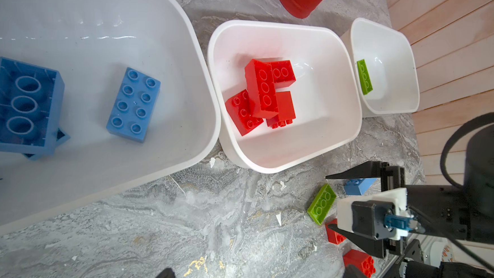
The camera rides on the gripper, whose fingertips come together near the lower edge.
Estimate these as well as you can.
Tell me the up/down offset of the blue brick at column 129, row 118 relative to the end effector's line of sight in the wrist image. Up by 4.4 cm
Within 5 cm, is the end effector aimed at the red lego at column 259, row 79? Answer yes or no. No
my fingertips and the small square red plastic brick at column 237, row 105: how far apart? Approximately 19.5 cm
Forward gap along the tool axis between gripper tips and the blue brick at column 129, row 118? Approximately 12.5 cm
